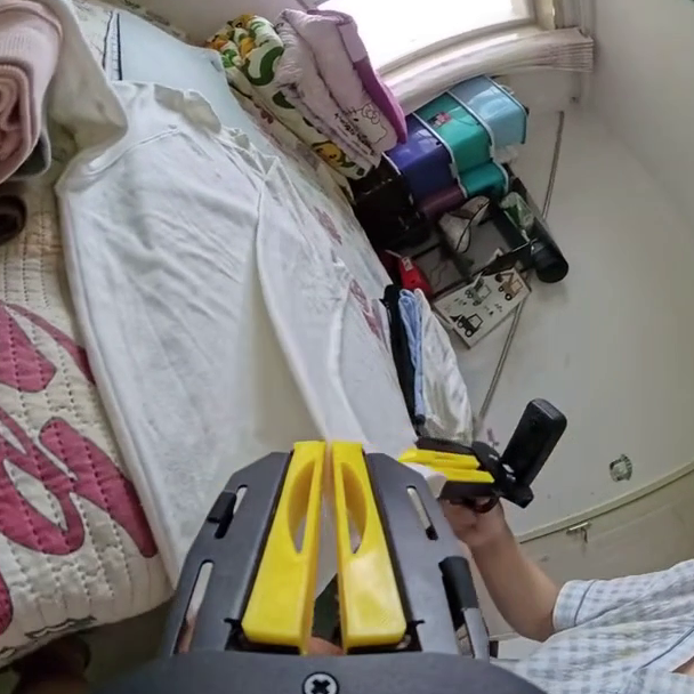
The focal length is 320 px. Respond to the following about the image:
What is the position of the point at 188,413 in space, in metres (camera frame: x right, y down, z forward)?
(-0.113, 0.043, 0.210)

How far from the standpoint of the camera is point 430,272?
112.64 inches

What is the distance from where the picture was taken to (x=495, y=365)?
2.566m

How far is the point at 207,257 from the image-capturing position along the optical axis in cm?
32.7

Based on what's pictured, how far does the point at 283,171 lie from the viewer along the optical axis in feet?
2.817

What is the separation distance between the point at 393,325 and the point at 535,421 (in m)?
0.662

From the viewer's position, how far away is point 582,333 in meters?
2.330

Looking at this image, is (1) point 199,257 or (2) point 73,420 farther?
(1) point 199,257

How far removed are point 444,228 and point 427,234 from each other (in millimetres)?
315

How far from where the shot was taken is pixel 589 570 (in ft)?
6.383

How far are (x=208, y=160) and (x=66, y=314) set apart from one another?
1.358ft

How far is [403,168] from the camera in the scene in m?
2.098

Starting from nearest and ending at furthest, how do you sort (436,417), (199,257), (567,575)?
1. (199,257)
2. (436,417)
3. (567,575)

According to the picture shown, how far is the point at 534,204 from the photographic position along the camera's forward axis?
7.796ft

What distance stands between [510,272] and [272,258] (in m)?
2.500

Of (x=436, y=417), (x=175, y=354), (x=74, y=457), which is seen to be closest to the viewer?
(x=74, y=457)

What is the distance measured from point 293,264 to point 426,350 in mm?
501

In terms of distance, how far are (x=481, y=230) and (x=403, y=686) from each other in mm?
3079

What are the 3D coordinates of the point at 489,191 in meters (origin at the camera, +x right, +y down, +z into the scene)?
(1.117, -1.300, 2.373)

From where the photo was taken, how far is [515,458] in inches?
11.92

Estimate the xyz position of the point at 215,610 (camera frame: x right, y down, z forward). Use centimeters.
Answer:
(-2.9, 5.5, 4.9)

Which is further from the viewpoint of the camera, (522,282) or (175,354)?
(522,282)

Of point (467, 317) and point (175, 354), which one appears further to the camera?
point (467, 317)
